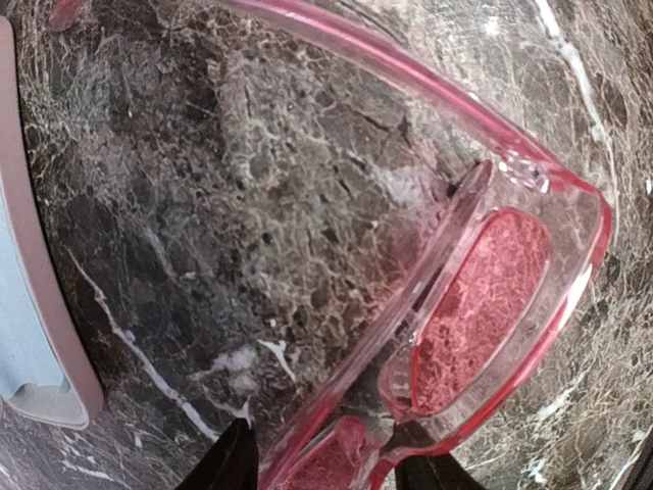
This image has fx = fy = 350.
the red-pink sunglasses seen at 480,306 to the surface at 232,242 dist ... 75 mm.
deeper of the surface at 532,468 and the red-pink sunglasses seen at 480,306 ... The surface at 532,468.
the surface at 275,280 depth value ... 98 mm.
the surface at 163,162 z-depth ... 90 mm.
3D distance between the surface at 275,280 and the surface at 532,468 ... 148 mm.
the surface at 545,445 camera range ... 115 mm.
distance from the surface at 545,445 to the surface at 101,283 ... 190 mm.
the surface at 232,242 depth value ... 95 mm.
